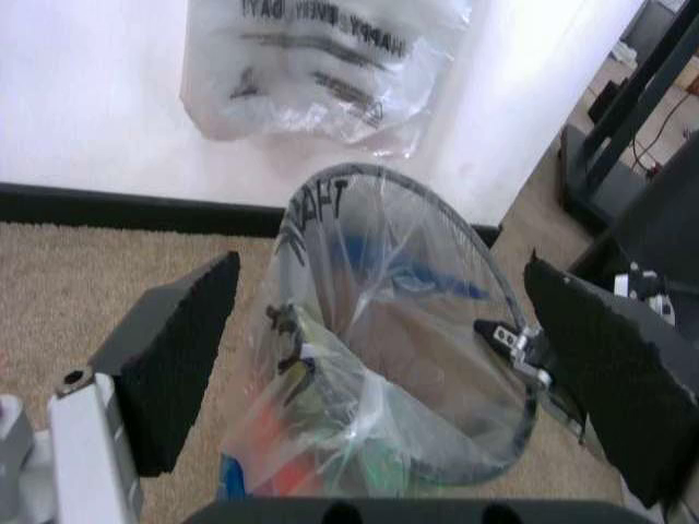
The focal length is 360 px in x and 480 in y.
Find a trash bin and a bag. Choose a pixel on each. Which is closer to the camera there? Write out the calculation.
Trash bin: at (404, 288), depth ≈ 39.2 cm
Bag: at (351, 71), depth ≈ 45.6 cm
Depths: 39.2 < 45.6
Closer to the camera: trash bin
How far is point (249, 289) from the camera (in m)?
0.565
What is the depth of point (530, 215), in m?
1.013
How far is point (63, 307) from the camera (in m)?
0.452
